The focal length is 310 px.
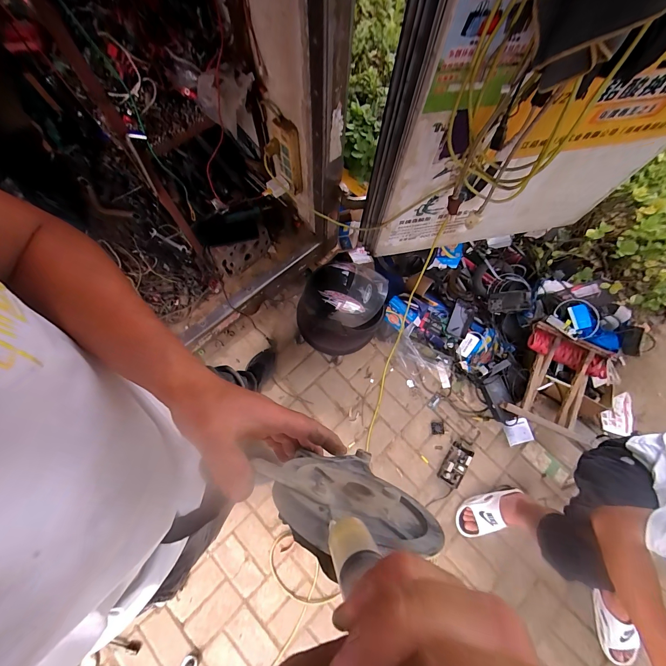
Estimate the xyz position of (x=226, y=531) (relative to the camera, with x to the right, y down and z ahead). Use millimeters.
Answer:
(-400, 745, 1170)

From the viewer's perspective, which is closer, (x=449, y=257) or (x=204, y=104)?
(x=204, y=104)

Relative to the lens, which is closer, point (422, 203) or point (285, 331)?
point (422, 203)

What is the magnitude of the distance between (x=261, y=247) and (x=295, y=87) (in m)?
0.510

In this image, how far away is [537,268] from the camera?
4.175ft

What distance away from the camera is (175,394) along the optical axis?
24.8 centimetres

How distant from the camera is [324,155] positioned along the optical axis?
2.861ft

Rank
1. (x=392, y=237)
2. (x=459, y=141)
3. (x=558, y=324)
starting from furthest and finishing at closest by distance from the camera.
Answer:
1. (x=558, y=324)
2. (x=392, y=237)
3. (x=459, y=141)

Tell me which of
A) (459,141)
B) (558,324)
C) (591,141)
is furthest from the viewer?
(558,324)

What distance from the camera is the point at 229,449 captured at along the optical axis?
0.208 meters

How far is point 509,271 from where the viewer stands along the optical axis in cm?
125.7

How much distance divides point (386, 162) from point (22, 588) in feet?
2.960

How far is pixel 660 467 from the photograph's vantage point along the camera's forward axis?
2.664 feet

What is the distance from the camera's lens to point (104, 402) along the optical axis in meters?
0.277

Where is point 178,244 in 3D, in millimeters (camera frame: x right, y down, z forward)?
(-546, -315, 1105)

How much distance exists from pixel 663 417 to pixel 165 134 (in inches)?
79.89

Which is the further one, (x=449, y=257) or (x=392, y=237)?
(x=449, y=257)

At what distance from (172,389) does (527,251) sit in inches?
56.68

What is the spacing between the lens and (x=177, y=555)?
0.388m

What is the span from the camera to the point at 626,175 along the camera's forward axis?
0.913m

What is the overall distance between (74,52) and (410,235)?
0.892m

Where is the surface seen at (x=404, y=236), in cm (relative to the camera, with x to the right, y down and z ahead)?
(24.0, -32.5, 104.6)

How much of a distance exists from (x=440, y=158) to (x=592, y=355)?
3.212 feet
